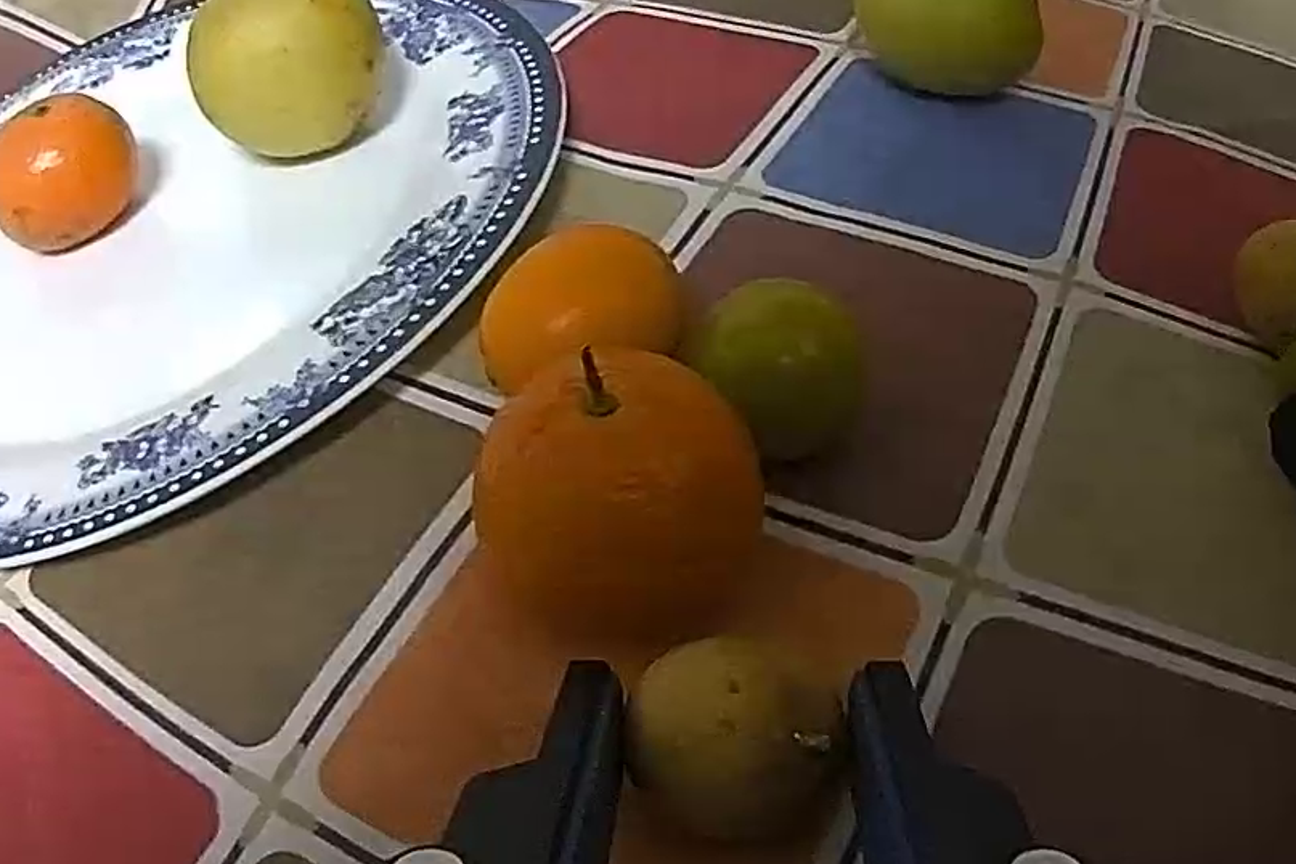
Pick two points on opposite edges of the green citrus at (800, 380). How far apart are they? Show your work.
True span ≈ 3.0 cm
Endpoints: (734, 289), (844, 439)
Span in pixels = √((844 - 734)² + (439 - 289)²) = 186 px
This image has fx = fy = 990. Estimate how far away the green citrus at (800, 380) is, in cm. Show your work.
Distance from the camera = focal length · true span / span in pixels = 990 · 3.0 / 186 = 16.0 cm
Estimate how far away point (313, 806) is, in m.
0.12
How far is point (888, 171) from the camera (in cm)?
21.7
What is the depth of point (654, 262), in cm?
16.0
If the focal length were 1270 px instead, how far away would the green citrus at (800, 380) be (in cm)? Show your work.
Distance from the camera = focal length · true span / span in pixels = 1270 · 3.0 / 186 = 20.5 cm
